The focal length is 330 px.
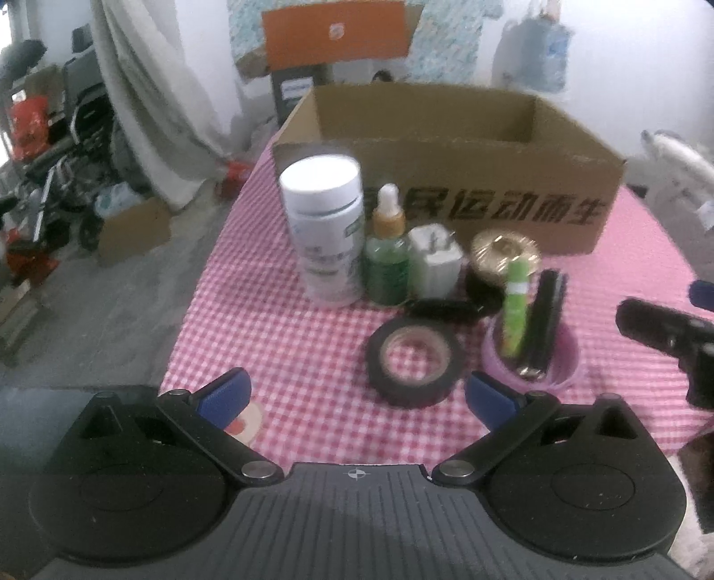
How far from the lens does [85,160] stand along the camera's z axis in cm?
101.3

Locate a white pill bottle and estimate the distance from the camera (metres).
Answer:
(325, 232), 0.207 metres

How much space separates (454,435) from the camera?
18.7 centimetres

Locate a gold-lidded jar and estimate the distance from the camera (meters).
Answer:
(504, 250), 0.232 meters

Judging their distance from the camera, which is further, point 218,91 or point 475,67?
point 475,67

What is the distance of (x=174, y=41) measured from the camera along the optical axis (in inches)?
30.96

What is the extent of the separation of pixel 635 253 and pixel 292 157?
0.375 meters

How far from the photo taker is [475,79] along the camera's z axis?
1.407m

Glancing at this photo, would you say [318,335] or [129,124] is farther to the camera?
[129,124]

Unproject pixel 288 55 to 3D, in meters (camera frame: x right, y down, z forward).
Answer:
(-0.209, -0.715, 0.801)

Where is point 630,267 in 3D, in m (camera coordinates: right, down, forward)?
(0.292, -0.029, 0.271)

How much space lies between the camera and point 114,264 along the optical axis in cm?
108.9

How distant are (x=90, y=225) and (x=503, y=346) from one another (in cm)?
158.8

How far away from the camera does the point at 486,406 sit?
11.6 cm

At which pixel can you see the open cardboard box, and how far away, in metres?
(446,147), 0.218 metres

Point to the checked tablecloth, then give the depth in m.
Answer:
(285, 339), 0.246 m

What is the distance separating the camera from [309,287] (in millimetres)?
252

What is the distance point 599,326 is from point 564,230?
96 millimetres

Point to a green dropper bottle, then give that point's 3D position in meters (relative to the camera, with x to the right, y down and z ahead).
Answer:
(388, 254), at (0.020, -0.027, 0.223)

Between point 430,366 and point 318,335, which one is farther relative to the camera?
point 318,335

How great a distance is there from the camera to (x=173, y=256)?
108.3 centimetres

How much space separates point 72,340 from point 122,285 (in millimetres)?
284

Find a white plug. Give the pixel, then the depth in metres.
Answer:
(435, 258), 0.227 metres
